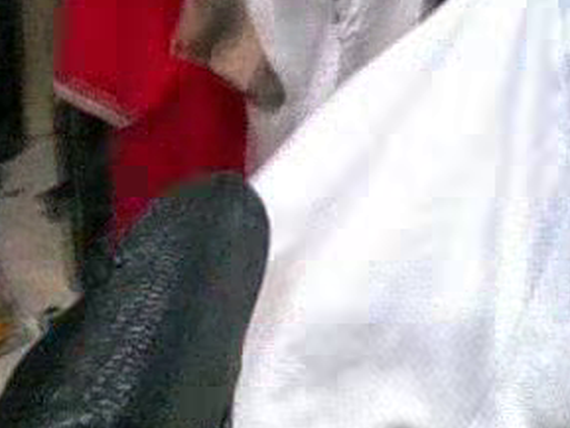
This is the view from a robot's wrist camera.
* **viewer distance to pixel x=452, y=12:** 226 millimetres
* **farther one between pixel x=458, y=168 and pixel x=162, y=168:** Pixel x=162, y=168
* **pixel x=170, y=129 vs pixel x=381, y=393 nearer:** Pixel x=381, y=393
